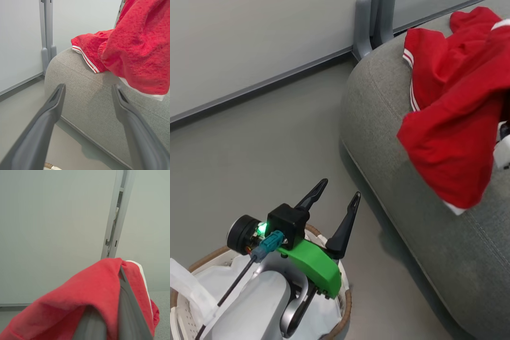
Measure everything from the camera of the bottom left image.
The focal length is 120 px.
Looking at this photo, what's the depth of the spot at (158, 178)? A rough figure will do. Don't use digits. Forty-seven centimetres
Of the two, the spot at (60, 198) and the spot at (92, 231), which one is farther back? The spot at (92, 231)
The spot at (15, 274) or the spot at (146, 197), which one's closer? The spot at (146, 197)
